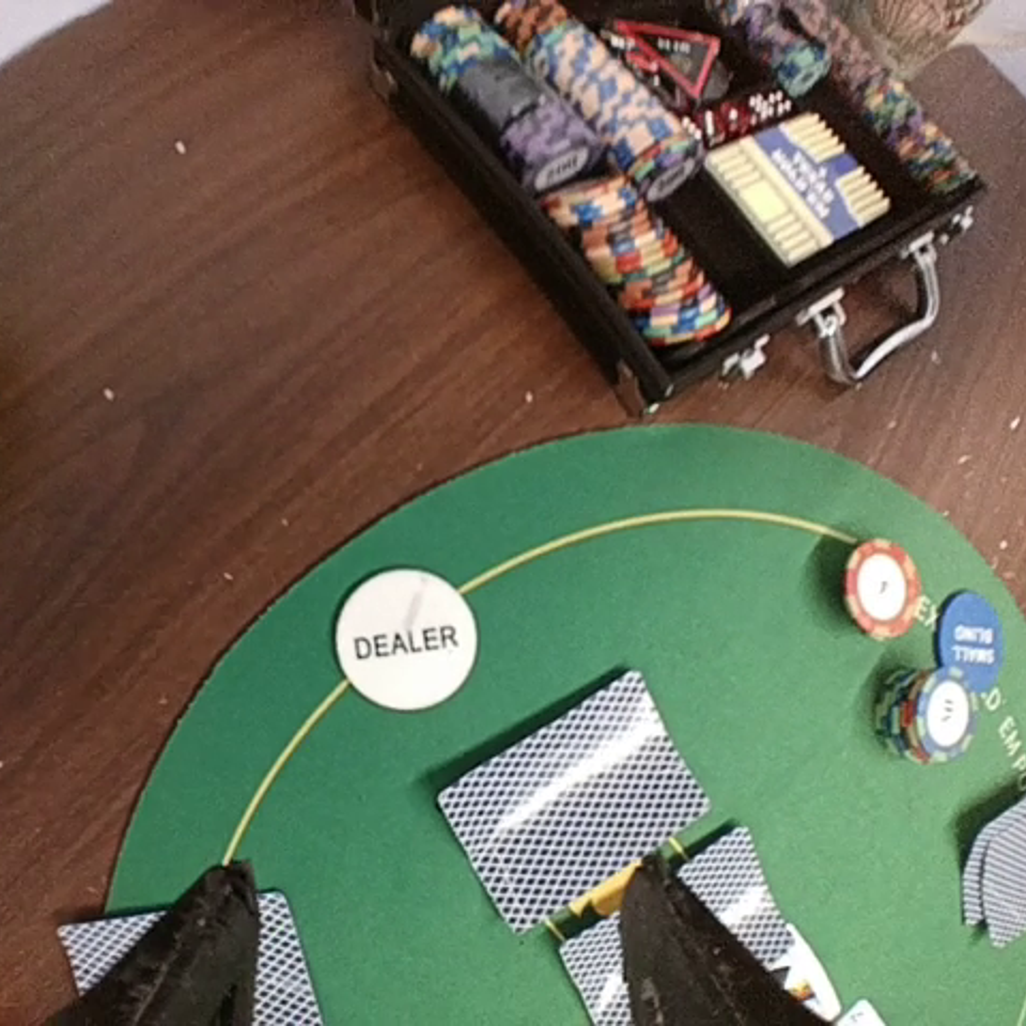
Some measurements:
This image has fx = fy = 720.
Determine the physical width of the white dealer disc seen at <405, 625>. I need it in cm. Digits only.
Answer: 4.7
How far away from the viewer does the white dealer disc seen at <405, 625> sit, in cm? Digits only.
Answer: 24.1
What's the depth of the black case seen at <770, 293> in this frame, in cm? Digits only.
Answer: 26.3
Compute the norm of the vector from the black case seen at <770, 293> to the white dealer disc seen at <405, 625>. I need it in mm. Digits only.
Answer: 198
